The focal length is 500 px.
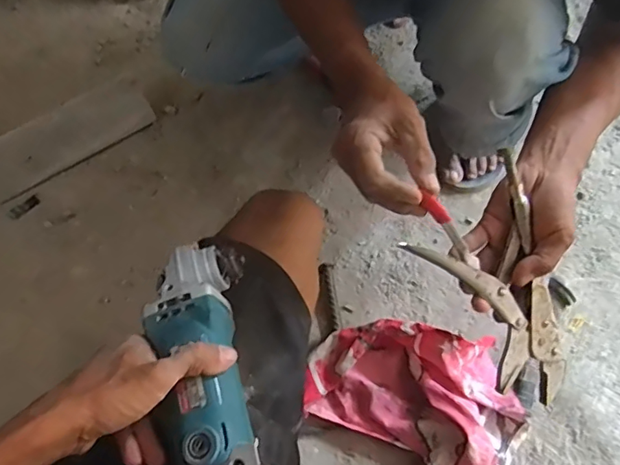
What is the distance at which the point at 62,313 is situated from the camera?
0.776 m

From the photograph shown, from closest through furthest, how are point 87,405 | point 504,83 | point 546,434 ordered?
1. point 87,405
2. point 504,83
3. point 546,434

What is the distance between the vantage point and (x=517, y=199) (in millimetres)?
458

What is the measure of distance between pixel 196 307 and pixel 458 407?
0.380 m

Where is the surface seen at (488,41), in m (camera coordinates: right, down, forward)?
(0.159, -0.171, 0.453)

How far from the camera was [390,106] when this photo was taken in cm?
42.9

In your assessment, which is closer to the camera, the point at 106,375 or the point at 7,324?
the point at 106,375

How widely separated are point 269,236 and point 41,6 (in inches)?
37.59

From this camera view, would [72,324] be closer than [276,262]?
No

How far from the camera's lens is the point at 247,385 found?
476 mm

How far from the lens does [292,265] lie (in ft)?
1.798

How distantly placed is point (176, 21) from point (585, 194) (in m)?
0.691

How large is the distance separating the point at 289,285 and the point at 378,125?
7.98 inches

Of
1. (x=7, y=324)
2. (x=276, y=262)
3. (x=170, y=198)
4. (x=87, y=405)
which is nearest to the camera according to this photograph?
(x=87, y=405)

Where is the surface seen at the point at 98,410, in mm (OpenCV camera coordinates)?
(-144, 122, 341)

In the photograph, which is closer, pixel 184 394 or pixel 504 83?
pixel 184 394

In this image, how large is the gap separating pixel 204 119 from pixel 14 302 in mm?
452

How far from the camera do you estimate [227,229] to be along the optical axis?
1.885ft

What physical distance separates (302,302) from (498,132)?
0.960ft

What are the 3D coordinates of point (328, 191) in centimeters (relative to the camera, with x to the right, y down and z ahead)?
(3.2, -7.0, 86.3)

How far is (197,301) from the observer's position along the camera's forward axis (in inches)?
16.35

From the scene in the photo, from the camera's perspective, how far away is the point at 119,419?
1.145 ft

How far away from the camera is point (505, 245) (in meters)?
0.466
